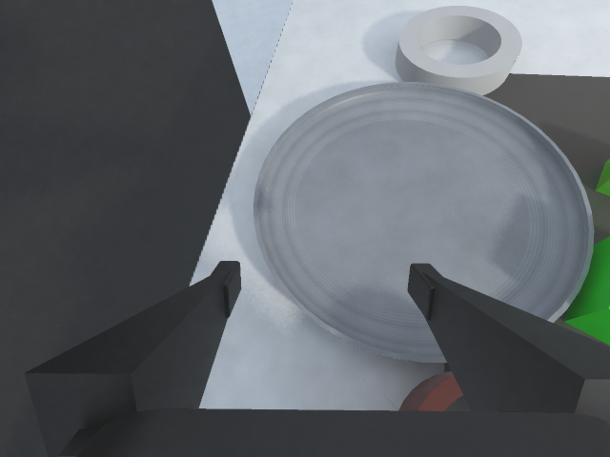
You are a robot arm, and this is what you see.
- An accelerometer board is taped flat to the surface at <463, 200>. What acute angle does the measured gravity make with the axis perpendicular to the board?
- 0°
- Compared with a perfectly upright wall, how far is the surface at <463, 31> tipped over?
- 0°
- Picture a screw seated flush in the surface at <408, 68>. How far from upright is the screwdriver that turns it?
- 90°
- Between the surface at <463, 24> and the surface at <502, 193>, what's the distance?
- 200 millimetres
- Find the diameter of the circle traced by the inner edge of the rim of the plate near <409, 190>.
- 234 millimetres
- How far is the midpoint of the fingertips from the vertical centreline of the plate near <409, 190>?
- 108 millimetres
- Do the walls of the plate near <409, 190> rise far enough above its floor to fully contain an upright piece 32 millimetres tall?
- no
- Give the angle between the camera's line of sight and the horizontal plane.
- 62°
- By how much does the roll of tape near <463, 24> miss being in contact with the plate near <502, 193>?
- 5 millimetres
